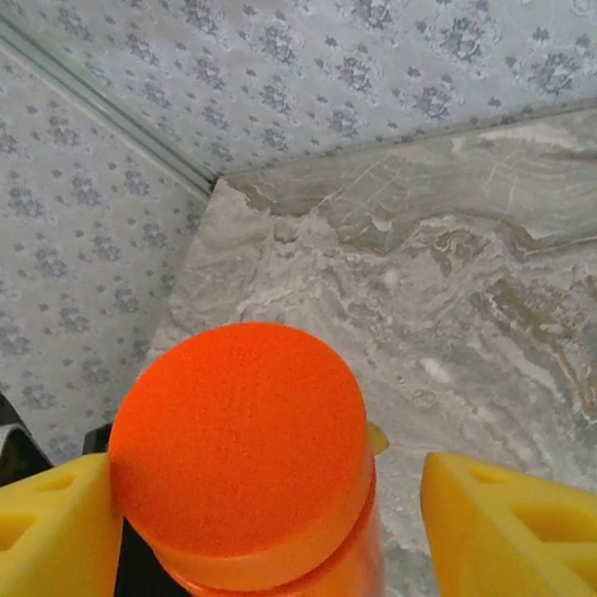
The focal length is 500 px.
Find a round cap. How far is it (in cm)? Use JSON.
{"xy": [243, 464], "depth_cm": 8.4}
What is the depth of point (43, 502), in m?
0.073
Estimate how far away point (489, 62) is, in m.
0.450
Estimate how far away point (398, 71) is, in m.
0.498
